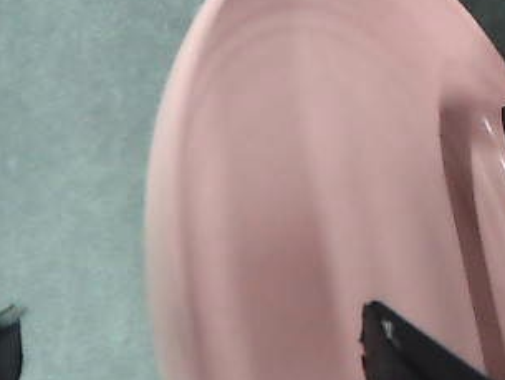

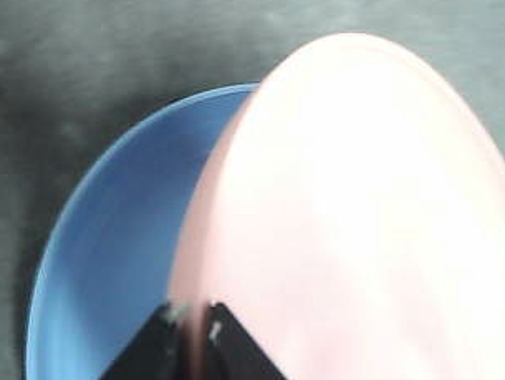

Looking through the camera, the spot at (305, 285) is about 6.2 inches away.
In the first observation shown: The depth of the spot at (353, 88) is 9.5 inches.
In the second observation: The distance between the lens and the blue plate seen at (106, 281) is 10.4 inches.
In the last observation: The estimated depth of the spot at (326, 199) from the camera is 6.8 inches.
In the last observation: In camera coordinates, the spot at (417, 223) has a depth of 8.7 inches.
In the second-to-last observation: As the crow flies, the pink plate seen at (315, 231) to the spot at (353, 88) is 2.1 inches.
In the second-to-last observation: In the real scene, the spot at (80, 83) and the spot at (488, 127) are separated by 10.1 inches, point to point.
